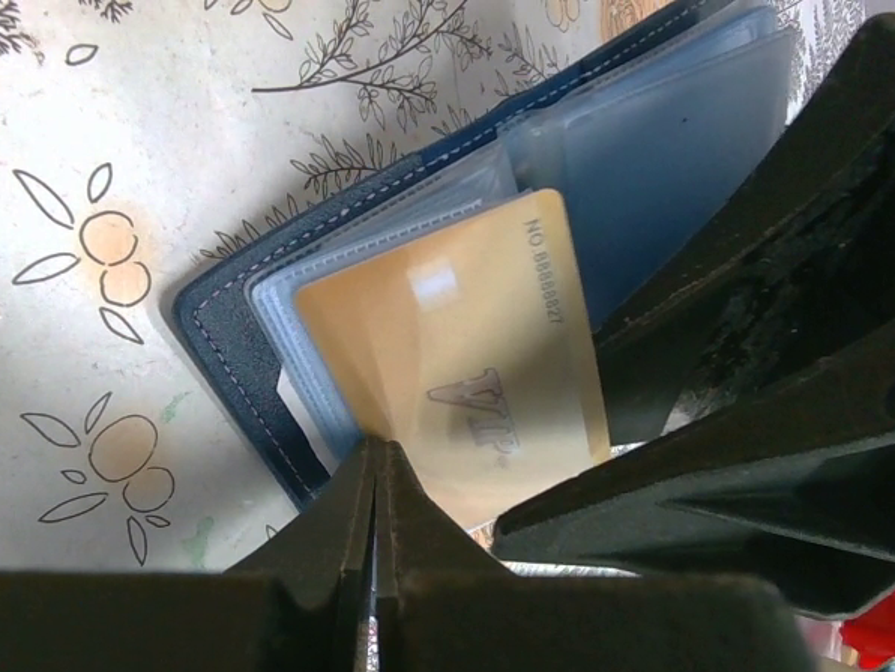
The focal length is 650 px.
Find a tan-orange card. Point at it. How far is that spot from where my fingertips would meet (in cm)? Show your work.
Where the fingertips would meet: pixel (377, 449), depth ≈ 14.9 cm
Tan-orange card: pixel (446, 323), depth ≈ 12.7 cm
Ahead = object depth − fingertip depth = 12.7 − 14.9 = -2.2 cm
Right of the fingertips ≈ 1.4 cm
Down from the fingertips ≈ -2.7 cm
Total distance = √(ahead² + right² + down²) = √((-2.2)² + 1.4² + (-2.7)²) = 3.8 cm
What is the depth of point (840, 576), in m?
0.136
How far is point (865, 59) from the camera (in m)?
0.122
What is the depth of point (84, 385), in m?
0.109
